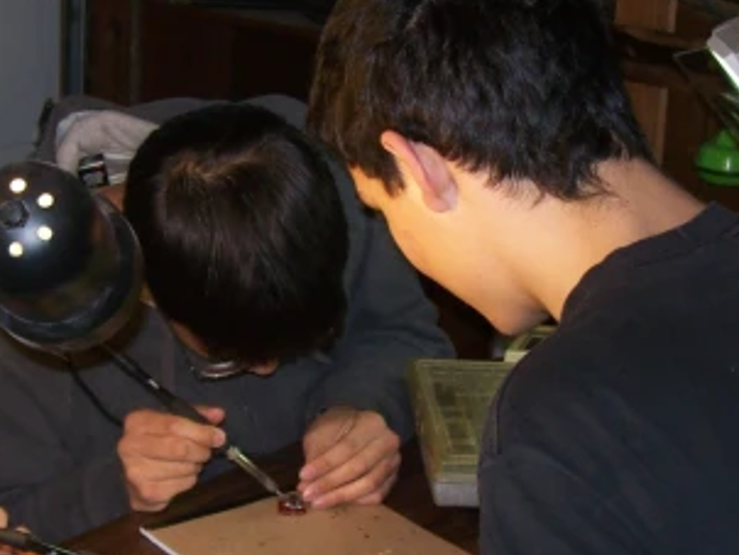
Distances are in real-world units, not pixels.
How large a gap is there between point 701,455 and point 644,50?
2.19 metres

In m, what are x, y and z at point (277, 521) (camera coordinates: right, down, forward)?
(-0.09, 0.24, 1.64)

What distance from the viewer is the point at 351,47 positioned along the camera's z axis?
125cm

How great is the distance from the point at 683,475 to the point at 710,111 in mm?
2166

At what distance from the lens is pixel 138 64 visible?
145 inches

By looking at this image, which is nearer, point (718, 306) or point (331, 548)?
point (718, 306)

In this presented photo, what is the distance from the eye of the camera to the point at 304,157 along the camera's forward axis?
1.73 m

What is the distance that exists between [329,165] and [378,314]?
1.06 ft

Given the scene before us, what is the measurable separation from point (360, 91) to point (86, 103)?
1.05 metres

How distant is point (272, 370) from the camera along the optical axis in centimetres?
181

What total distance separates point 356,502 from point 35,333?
0.82 meters

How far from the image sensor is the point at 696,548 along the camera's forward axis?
3.10 ft

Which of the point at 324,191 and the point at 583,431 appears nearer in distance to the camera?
the point at 583,431

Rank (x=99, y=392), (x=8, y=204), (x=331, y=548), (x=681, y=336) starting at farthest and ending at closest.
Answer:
(x=99, y=392)
(x=331, y=548)
(x=681, y=336)
(x=8, y=204)

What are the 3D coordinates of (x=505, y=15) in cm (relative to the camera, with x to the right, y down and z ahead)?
(10, -19, 120)

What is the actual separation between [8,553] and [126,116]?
29.5 inches

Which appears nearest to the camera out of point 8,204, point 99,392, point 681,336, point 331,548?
point 8,204

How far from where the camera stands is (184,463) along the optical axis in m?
1.69

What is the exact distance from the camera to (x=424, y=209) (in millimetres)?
1211

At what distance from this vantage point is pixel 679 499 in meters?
0.94

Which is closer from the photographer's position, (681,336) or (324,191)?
(681,336)

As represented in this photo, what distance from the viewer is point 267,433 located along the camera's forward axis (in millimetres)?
1944

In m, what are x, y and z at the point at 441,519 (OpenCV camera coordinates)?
(0.07, 0.25, 1.69)
